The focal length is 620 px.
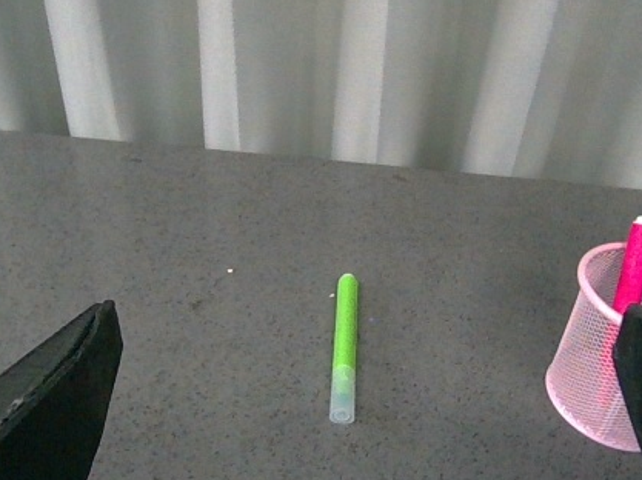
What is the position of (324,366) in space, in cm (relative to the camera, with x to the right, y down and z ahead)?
(0.2, 8.7, 43.0)

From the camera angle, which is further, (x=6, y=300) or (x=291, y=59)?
(x=291, y=59)

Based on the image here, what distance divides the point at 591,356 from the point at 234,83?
42.1 cm

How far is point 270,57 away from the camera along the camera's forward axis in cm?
62.9

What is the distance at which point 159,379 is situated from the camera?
16.25 inches

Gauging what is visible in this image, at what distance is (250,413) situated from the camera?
15.56 inches

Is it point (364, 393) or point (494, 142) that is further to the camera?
point (494, 142)

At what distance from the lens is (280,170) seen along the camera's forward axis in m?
0.66

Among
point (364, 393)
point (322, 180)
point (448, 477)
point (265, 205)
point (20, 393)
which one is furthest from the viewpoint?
point (322, 180)

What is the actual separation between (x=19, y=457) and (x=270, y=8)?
0.59m

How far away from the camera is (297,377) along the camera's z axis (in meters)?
0.42

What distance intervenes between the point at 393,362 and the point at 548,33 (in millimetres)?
351

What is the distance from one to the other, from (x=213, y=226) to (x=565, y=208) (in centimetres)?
35.4

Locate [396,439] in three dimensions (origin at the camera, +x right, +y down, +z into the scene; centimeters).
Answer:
(4.6, 12.2, 38.6)

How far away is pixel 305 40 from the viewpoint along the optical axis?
645 millimetres

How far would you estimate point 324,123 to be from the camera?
2.279ft

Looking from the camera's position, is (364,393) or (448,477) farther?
(364,393)

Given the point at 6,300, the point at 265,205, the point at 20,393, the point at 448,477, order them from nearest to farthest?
1. the point at 20,393
2. the point at 448,477
3. the point at 6,300
4. the point at 265,205

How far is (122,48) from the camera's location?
635 millimetres

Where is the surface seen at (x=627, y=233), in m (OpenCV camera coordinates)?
(0.295, -0.007, 0.596)

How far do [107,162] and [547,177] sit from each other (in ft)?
1.60

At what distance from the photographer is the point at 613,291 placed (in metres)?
0.41

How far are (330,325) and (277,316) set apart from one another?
4.0 cm
